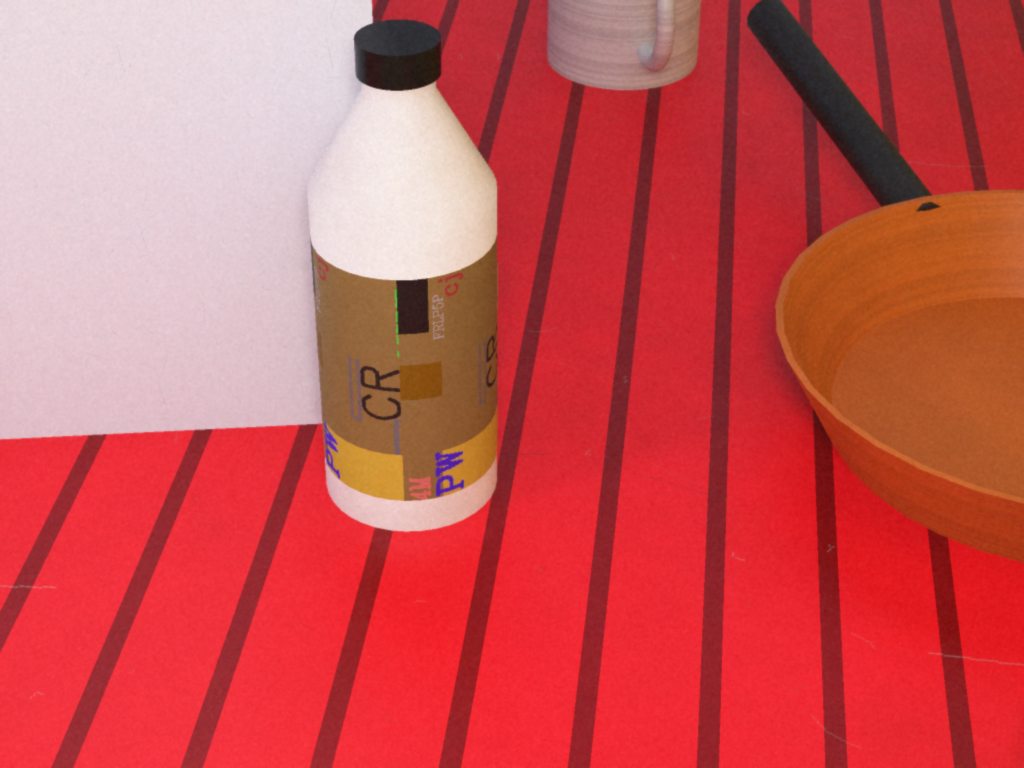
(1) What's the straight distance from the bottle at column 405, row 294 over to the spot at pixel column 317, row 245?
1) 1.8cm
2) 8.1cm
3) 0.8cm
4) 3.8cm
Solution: 4
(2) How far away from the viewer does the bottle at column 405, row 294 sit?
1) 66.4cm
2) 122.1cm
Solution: 1
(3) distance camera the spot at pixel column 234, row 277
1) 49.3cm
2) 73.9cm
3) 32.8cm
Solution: 2
